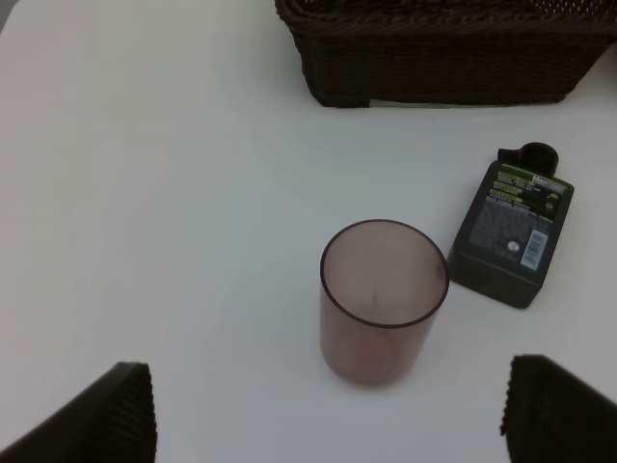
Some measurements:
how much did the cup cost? i can't tell what the cup cost from a photo.
How wide is the dark green bottle at 511,231, for grasping purposes (millimeters)? 61 mm
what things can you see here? there's a see-through mauve cup, a dark bottle with a label, a dark woven basket and two black gripper fingers, over a white surface.
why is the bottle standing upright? it isn't upright, it's lying down on the surface.
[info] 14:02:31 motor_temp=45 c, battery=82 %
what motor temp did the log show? 45 c
